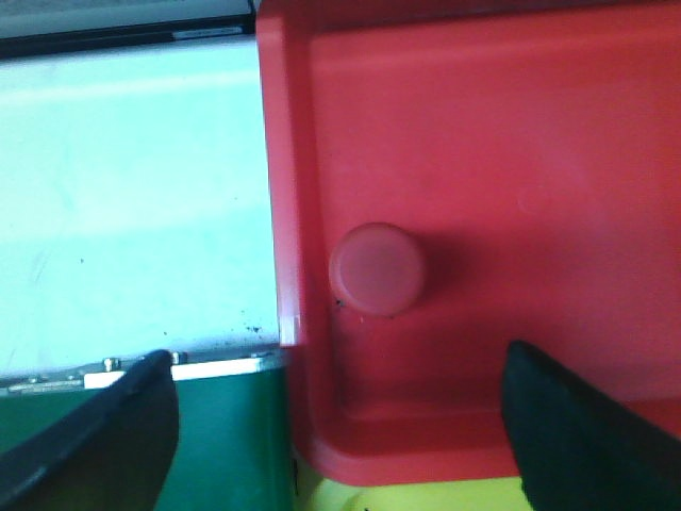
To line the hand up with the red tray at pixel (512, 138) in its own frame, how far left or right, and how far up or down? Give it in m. Go 0.091 m right and 0.023 m up.
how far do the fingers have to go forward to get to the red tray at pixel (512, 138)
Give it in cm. About 19.2 cm, forward only.
